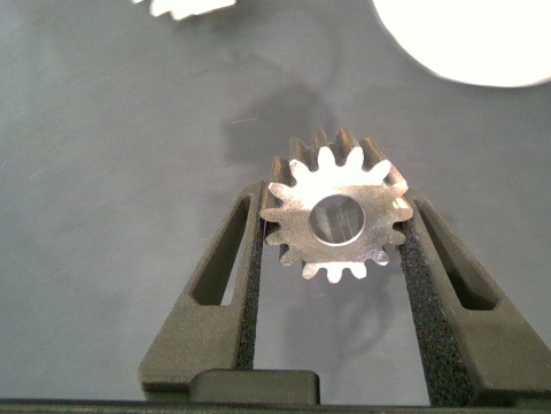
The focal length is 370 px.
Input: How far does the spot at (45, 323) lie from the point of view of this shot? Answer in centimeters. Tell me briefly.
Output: Somewhere near 23.2 centimeters.
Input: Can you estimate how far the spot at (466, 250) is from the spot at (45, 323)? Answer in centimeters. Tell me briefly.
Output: Approximately 24.2 centimeters.
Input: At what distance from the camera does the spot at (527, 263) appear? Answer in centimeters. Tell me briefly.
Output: 23.0 centimeters.
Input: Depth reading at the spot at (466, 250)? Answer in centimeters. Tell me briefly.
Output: Looks like 8.8 centimeters.
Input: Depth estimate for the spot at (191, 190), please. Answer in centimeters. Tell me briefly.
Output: Somewhere near 21.4 centimeters.
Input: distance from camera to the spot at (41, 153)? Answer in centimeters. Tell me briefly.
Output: Estimated at 20.9 centimeters.
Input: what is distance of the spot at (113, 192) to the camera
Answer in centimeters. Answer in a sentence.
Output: I'd estimate 21.4 centimeters.
